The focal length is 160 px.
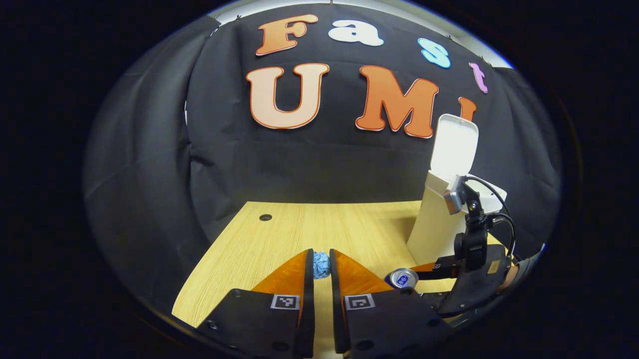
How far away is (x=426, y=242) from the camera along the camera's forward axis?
0.355 metres

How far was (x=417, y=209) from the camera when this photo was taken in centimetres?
68.7

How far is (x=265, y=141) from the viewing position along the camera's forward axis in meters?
0.572

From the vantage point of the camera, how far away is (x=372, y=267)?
0.403 metres

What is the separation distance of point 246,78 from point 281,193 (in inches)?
22.74

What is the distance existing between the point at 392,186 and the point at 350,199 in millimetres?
208

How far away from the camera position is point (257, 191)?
26.56 inches

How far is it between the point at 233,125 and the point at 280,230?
502 mm

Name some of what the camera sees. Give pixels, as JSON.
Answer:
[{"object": "wall cloth", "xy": [150, 164]}, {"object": "crumpled paper", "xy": [321, 264]}]

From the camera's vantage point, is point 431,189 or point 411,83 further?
point 411,83

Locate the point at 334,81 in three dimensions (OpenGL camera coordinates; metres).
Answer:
(0.055, 0.414, -0.462)

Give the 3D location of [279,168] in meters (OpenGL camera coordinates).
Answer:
(-0.163, 0.067, -0.630)

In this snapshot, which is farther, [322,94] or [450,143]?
[322,94]

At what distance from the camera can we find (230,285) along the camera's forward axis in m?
0.312

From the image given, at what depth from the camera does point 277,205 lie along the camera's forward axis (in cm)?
71.6

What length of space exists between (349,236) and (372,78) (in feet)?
2.218

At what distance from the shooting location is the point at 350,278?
0.079m
